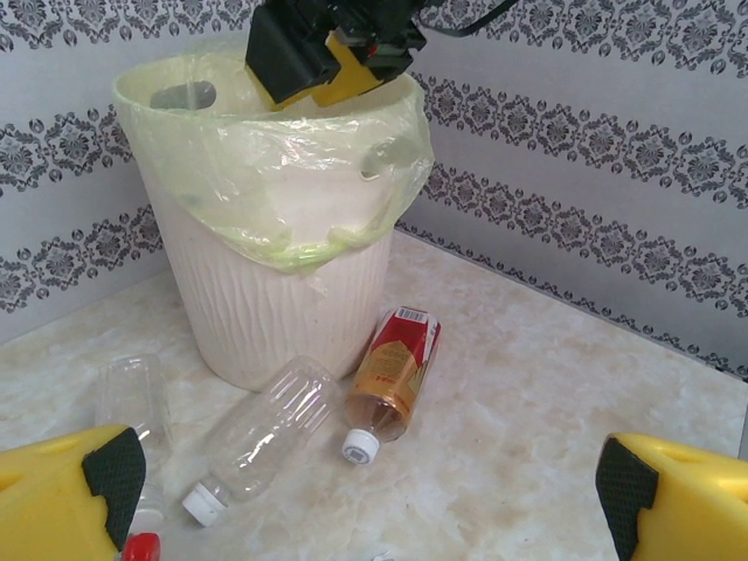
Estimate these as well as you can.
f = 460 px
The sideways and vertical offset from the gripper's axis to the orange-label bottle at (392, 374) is 0.022 m right and 0.200 m down.
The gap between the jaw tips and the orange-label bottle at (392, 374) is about 0.353 m.
